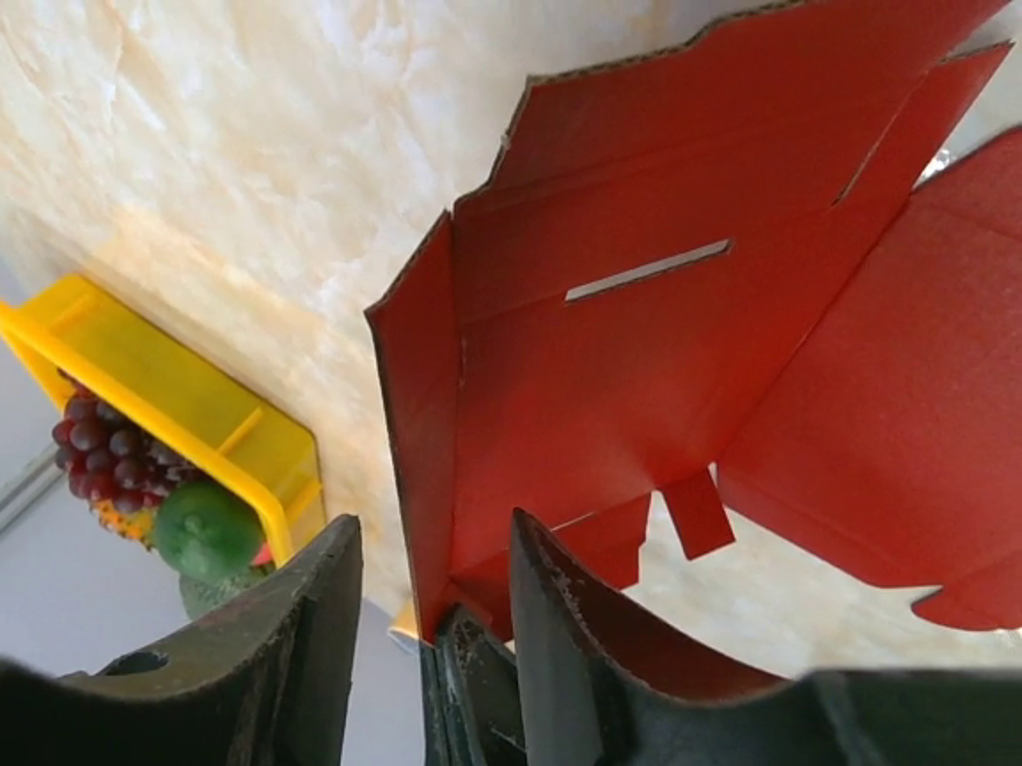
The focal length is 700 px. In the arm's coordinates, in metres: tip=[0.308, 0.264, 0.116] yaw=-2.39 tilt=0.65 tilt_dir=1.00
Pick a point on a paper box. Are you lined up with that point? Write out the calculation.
Paper box: pixel (696, 273)
Spot straight below the gripper: (499, 448)
Error right in the image ≈ 0.019 m
Error up in the image ≈ 0.037 m
Image right, in the arm's axes = (cos(yaw), sin(yaw)) = (cos(-2.39), sin(-2.39)) = (-0.731, -0.683)
Image up, in the arm's axes = (-sin(yaw), cos(yaw)) = (0.683, -0.731)
Move = error right × image right + error up × image up = 0.019 × (-0.731, -0.683) + 0.037 × (0.683, -0.731) = (0.011, -0.040) m
New position = tip + move = (0.308, 0.264) + (0.011, -0.040) = (0.319, 0.224) m
Distance to move = √(0.011² + (-0.040)²) = 0.041 m
Lined up (within 0.02 m)? 0.041 ≥ 0.02, so no
